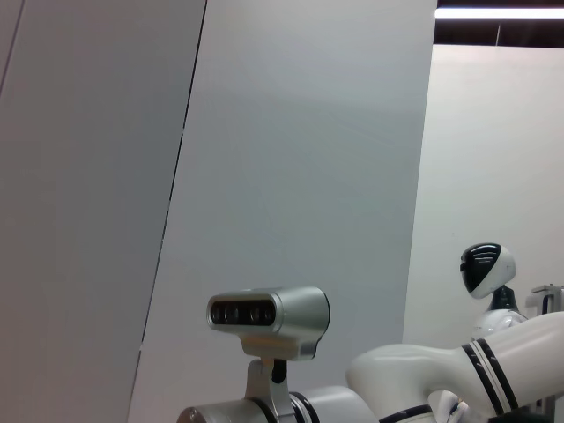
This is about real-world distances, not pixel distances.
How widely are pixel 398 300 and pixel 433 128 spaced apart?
233.5 cm

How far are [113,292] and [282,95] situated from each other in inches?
16.50

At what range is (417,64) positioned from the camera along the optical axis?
2.878ft

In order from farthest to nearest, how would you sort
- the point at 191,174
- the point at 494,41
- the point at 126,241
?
the point at 494,41 > the point at 191,174 > the point at 126,241

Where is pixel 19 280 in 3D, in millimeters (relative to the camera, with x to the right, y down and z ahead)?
(-269, 70, 570)

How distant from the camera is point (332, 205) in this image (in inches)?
33.67

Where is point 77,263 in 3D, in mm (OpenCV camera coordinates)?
(-245, 61, 668)

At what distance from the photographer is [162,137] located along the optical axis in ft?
2.808

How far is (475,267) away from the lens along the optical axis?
2.009m

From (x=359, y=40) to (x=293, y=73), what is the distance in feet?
0.395

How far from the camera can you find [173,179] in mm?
911

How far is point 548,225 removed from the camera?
273.4 cm

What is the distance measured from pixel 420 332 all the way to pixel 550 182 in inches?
40.04

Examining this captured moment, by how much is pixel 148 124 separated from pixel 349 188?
12.80 inches

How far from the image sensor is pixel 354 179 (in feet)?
2.815

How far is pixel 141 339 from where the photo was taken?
86.2cm

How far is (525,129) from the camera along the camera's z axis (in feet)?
9.404

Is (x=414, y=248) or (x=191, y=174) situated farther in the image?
(x=414, y=248)

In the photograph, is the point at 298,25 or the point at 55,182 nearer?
the point at 55,182

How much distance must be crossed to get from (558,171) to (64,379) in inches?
108.05

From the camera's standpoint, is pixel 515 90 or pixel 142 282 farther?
pixel 515 90

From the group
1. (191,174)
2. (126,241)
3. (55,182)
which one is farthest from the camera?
(191,174)

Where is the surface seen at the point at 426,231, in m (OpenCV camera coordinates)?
(0.792, 0.090, 2.831)
